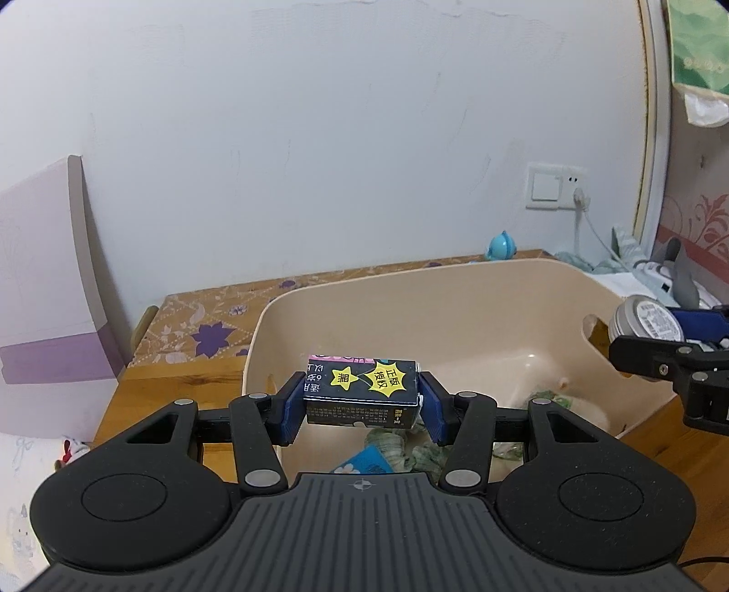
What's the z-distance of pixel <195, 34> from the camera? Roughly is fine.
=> 14 in.
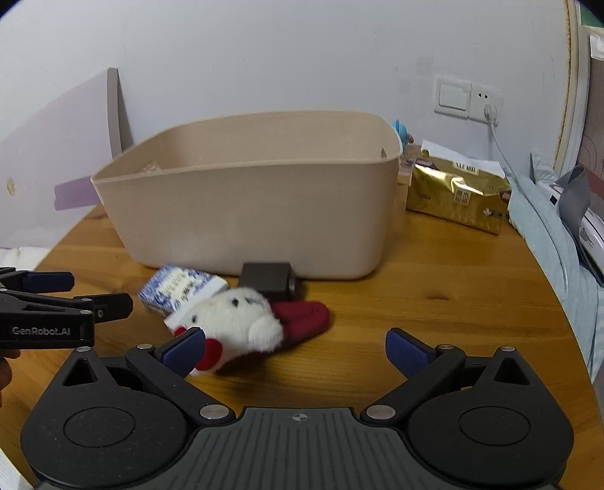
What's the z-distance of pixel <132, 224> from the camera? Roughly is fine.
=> 9 in.
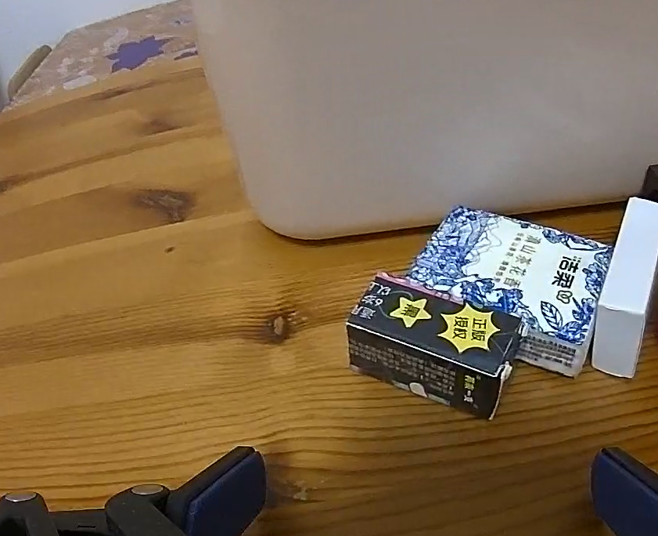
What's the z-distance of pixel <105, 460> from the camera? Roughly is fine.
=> 7 in.
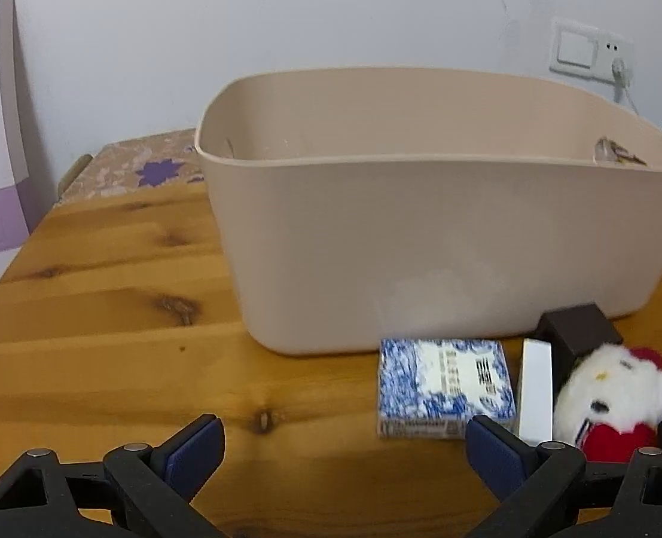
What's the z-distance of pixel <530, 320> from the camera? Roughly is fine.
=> 9 in.
